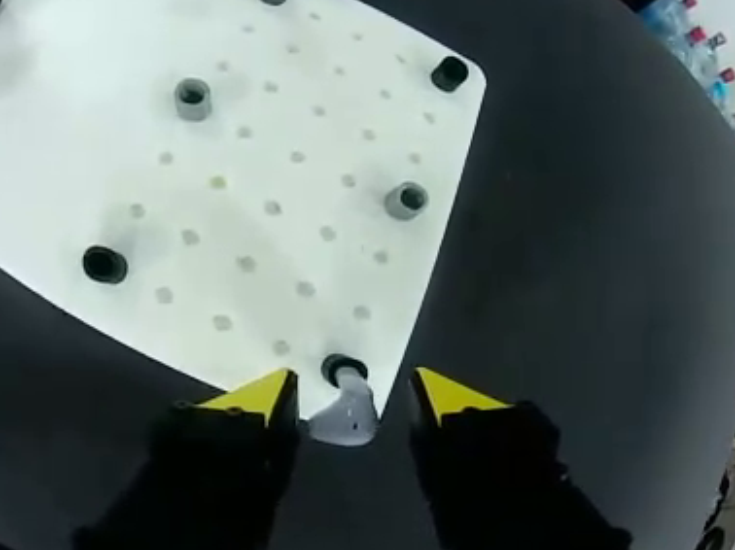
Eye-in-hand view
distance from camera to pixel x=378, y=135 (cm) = 14
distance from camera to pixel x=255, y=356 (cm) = 12
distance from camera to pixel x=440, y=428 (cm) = 8
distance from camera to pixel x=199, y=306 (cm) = 12
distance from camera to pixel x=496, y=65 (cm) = 17
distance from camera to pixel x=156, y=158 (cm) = 12
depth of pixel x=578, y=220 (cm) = 18
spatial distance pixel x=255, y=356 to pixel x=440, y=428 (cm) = 6
